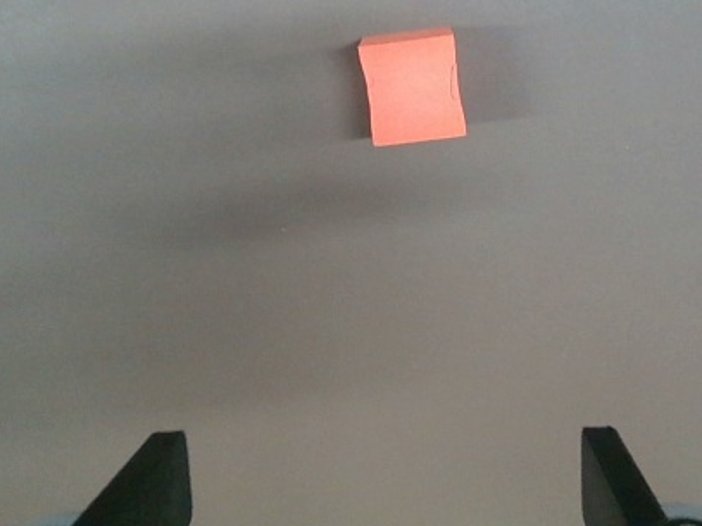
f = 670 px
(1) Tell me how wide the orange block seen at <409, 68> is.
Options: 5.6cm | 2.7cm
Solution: 5.6cm
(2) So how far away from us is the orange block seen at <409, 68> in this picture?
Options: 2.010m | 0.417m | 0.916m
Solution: 0.417m
